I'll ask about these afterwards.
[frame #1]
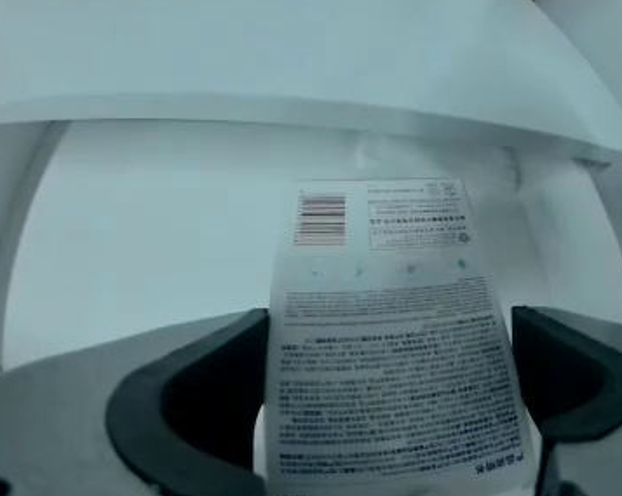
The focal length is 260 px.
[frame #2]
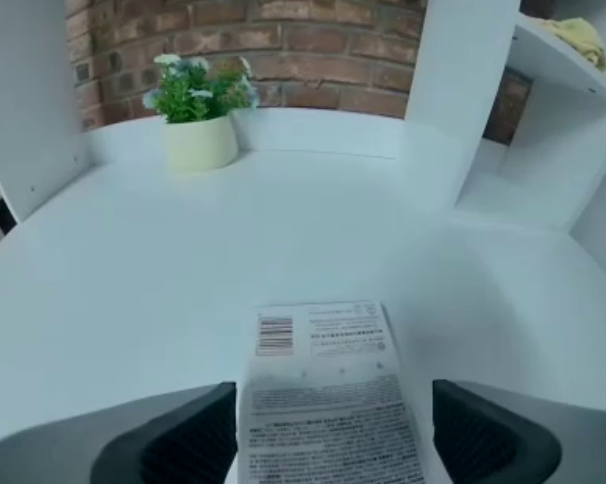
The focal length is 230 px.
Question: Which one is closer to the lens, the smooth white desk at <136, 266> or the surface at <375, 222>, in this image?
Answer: The smooth white desk at <136, 266>

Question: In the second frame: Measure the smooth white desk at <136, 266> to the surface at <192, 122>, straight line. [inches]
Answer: Roughly 9.8 in

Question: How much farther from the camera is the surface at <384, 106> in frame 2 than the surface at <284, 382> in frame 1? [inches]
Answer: 15.1 in

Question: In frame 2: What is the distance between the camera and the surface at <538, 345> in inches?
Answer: Roughly 5.1 in

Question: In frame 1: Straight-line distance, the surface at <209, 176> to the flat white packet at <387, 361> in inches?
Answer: Roughly 7.9 in

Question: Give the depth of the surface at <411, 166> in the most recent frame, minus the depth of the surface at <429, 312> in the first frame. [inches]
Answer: 11.6 in

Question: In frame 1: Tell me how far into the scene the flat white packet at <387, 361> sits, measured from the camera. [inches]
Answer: Roughly 3.2 in

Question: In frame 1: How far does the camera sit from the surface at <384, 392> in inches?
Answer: Roughly 3.1 in

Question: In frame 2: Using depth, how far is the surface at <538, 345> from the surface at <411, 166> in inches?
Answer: Roughly 13.0 in

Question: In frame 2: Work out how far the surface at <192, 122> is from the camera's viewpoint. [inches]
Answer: Roughly 13.7 in

